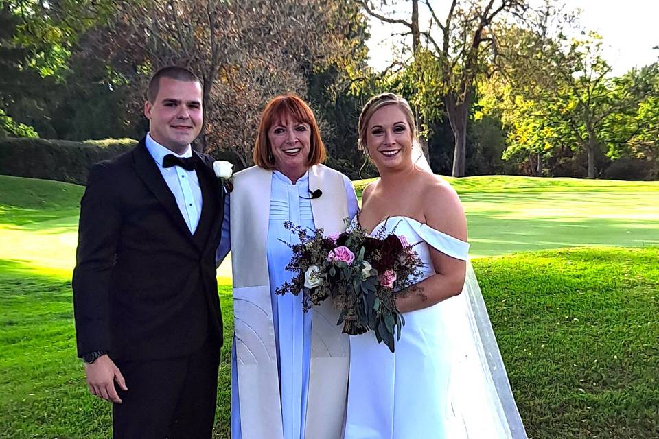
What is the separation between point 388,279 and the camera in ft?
8.48

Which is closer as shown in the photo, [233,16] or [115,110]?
[233,16]

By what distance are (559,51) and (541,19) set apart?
3711 mm

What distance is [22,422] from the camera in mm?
4930

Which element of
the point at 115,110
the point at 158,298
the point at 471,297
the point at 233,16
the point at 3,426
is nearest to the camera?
the point at 158,298

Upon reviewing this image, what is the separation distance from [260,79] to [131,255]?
22653 millimetres

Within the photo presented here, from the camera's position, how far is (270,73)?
77.7 feet

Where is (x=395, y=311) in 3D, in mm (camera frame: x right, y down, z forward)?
(286, 402, 2693)

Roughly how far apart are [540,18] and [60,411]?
916 inches

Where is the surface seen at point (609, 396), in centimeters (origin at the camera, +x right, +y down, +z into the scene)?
(230, 146, 508)

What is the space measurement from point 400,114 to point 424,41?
22.5 m

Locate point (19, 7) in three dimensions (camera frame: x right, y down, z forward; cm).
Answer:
(-437, -299, 873)

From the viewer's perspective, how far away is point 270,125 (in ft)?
10.5

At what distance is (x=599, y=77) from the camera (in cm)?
3750

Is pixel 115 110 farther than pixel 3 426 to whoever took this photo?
Yes

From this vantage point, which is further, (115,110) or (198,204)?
(115,110)

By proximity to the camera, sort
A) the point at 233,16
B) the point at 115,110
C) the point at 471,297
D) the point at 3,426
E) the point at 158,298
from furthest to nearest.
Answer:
the point at 115,110 → the point at 233,16 → the point at 3,426 → the point at 471,297 → the point at 158,298

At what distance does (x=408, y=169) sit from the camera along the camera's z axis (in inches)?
125

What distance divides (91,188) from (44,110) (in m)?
31.3

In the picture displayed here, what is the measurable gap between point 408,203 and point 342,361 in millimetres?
863

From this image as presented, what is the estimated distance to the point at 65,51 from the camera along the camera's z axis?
523 inches

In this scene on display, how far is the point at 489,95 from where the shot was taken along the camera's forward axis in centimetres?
2889

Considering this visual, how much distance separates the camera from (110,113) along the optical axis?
32.8 metres
